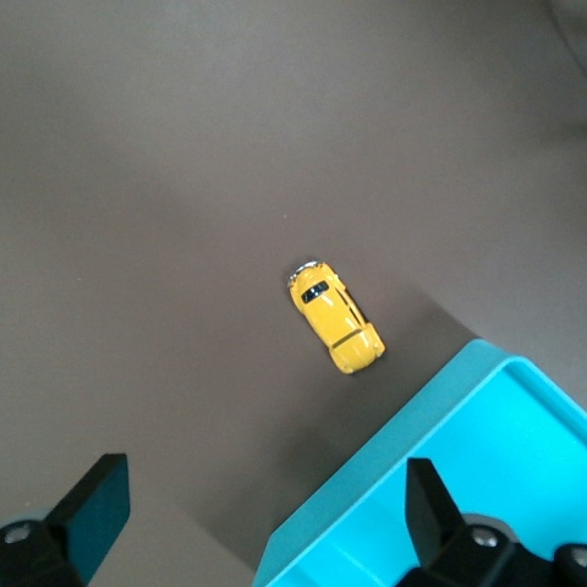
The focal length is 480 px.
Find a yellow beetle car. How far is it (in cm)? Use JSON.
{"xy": [322, 299], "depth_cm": 41.7}
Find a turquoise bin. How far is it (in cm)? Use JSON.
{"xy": [521, 457], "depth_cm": 45.3}
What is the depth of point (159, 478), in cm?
48.7
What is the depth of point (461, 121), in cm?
41.3
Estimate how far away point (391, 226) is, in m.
0.43
